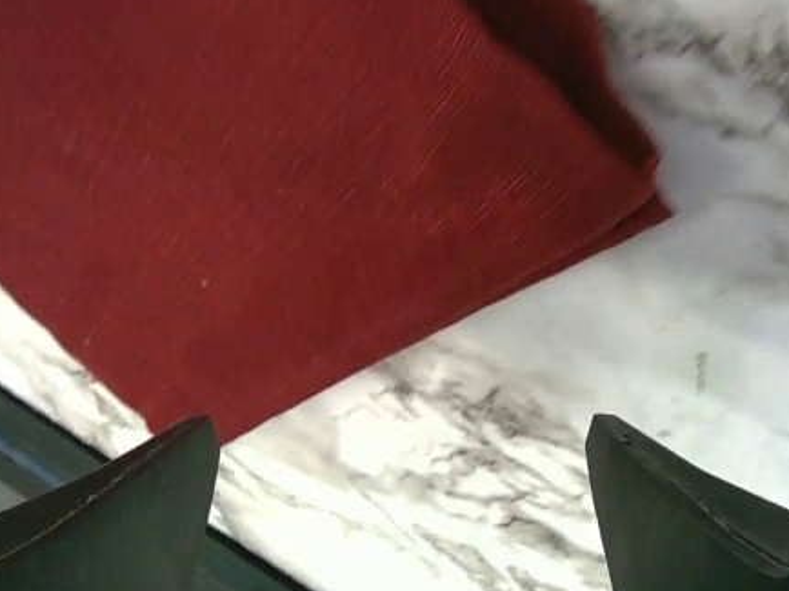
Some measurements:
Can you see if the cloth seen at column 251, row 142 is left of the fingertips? Yes
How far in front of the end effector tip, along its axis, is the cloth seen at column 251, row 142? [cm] 8.3
